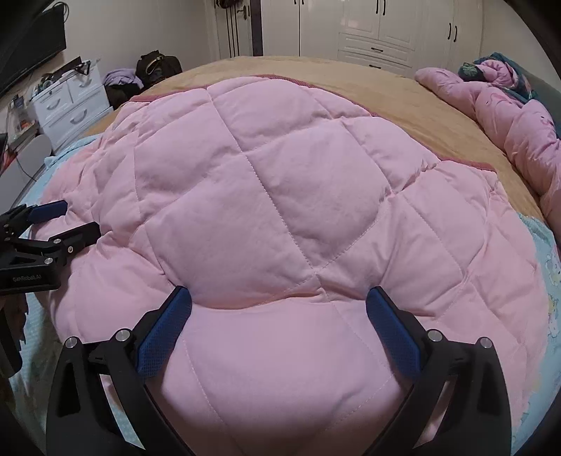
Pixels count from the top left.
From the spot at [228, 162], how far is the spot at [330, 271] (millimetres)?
80 millimetres or so.
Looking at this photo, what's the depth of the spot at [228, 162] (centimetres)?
It's roughly 11.6 centimetres from the lens.
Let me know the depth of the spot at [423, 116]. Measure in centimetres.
Looks like 44.4 centimetres.
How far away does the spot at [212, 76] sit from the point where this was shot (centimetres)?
The depth is 67.4 centimetres.
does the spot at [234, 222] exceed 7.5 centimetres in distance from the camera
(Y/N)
Y
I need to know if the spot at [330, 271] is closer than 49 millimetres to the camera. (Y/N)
N
